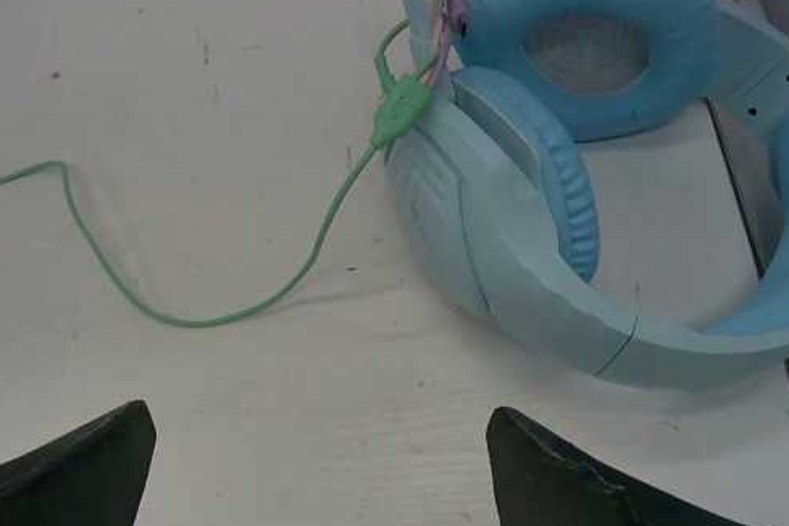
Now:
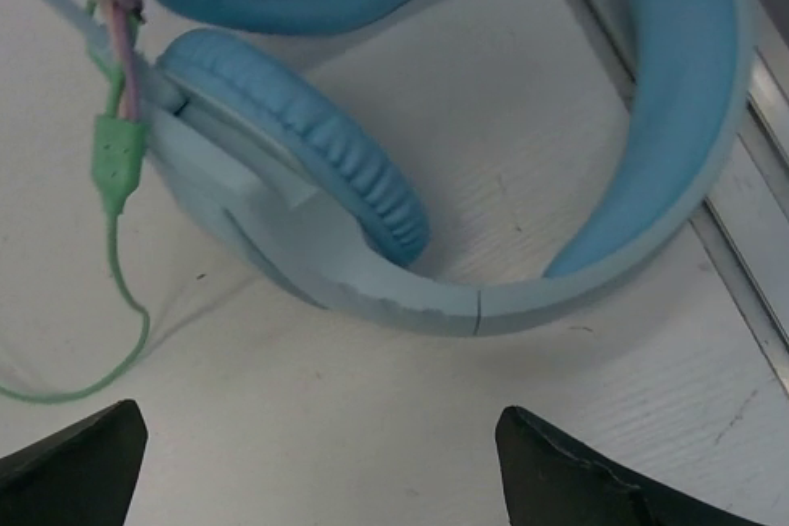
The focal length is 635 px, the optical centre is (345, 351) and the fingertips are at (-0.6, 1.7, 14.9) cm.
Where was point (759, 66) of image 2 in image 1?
out of view
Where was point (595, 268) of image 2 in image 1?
[731, 341]
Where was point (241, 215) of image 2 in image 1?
[477, 186]
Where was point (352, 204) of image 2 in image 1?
[559, 218]
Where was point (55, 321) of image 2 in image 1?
[200, 257]
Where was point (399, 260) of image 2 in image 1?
[579, 275]
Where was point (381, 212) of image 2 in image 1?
[575, 236]
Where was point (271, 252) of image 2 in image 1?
[479, 228]
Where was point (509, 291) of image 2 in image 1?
[661, 327]
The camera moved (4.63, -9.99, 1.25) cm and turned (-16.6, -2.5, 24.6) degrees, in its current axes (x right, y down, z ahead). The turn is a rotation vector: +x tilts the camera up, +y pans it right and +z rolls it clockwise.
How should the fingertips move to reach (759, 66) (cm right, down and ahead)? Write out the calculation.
In image 1: out of view, so can't triangulate
Estimated depth: about 22.3 cm
Right of the camera: about 14.8 cm
Down from the camera: about -10.2 cm
Offset = (right, down, depth) - fingertips = (14.8, -10.2, 22.3) - (-0.6, 1.7, 14.9) = (15.4, -11.9, 7.4) cm
Between the fingers? no
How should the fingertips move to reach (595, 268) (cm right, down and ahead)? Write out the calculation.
In image 1: (731, 341)
Lens distortion: small
With the camera's turn undone = (731, 341) rotated by (16.6, 2.5, -24.6) degrees = (720, -37)
Shift in y = -37 - 268 = -305 px
Pixels from centre = -37 - 351 = -388 px
Depth = (focal length * move down - pixels from centre * move ahead) / shift = (635 * (-9.99) - (-388) * 1.25) / (-305) = (-6343.65 - (-485)) / (-305) = -5858.65 / (-305) = 19.2 cm
Right of the camera = (x - centre x) * depth / focal length = (595 - 345) * 19.2 / 635 = 7.6 cm
Down from the camera = (y - centre y) * depth / focal length = (268 - 351) * 19.2 / 635 = -2.5 cm
Offset = (right, down, depth) - fingertips = (7.6, -2.5, 19.2) - (-0.6, 1.7, 14.9) = (8.2, -4.2, 4.3) cm
Between the fingers? no
